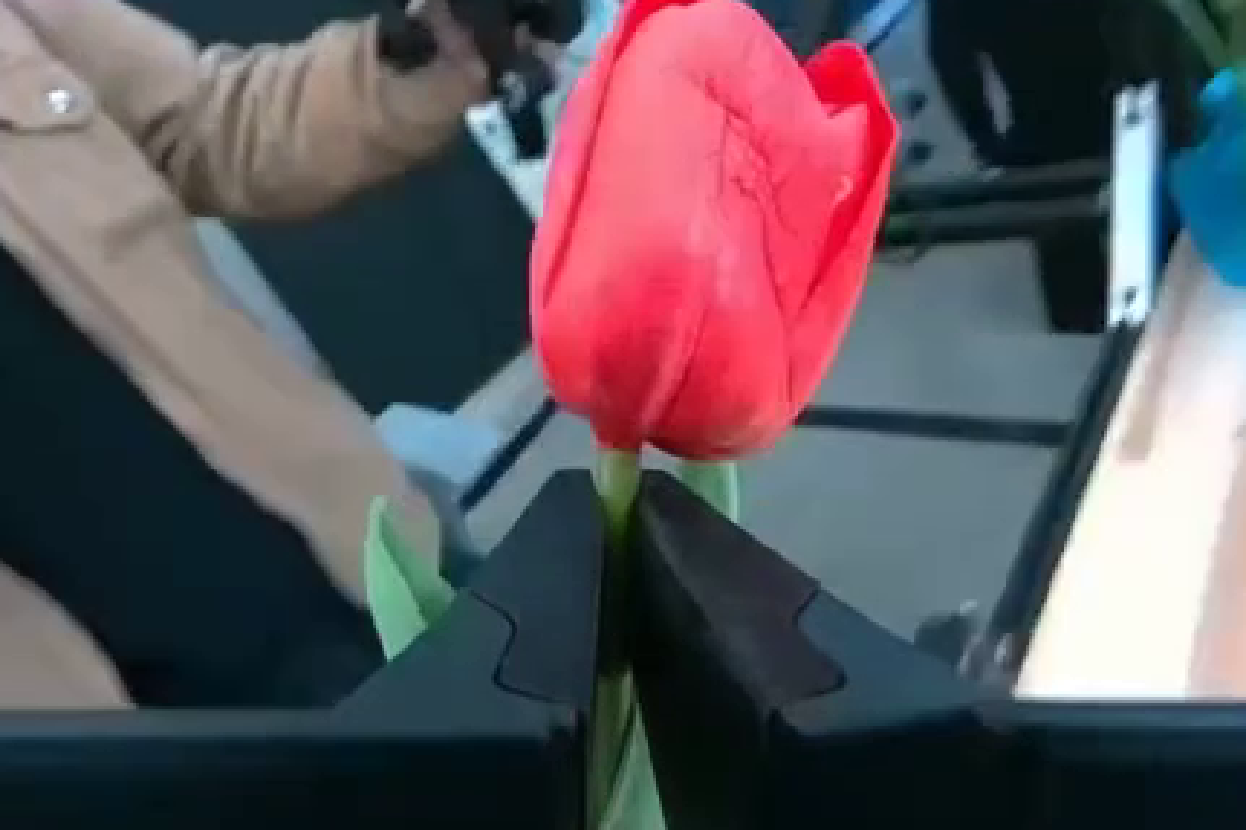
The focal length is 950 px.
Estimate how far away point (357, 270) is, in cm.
242.3
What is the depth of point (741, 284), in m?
0.08
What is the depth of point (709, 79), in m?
0.08
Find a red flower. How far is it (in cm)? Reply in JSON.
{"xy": [727, 140], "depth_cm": 8.3}
